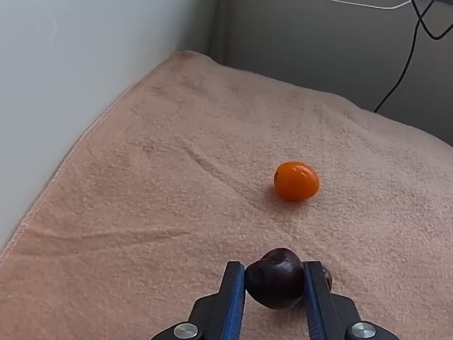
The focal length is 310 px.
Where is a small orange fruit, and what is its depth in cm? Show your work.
Position in the image: (295, 181)
Opposite edges: (273, 181), (318, 181)
Span in pixels = 318 - 273 = 45 px
True span ≈ 2.8 cm
Distance from the camera = focal length · true span / span in pixels = 310 · 2.8 / 45 = 19.3 cm
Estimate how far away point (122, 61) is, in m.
0.196
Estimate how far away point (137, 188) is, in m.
0.171
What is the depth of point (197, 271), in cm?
14.9
